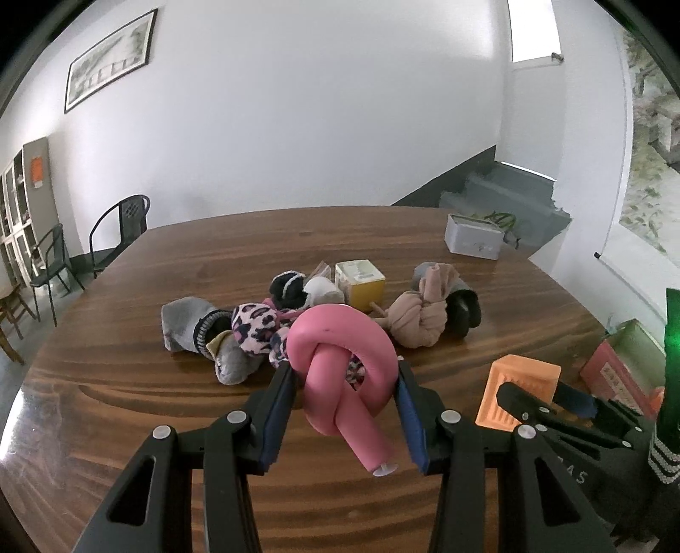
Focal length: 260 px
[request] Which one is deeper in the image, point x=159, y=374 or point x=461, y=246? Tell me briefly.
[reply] Checking point x=461, y=246 against point x=159, y=374, the farther from the camera turns out to be point x=461, y=246.
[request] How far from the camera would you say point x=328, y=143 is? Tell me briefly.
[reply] Point x=328, y=143 lies at roughly 157 cm from the camera.
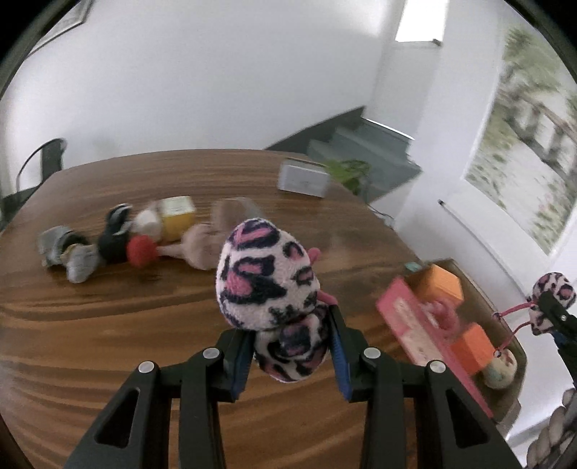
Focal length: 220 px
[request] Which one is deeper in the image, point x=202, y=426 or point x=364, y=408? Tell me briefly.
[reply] Checking point x=364, y=408 against point x=202, y=426, the farther from the camera turns out to be point x=364, y=408.
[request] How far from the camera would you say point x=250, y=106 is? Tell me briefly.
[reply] Point x=250, y=106 lies at roughly 149 cm from the camera.
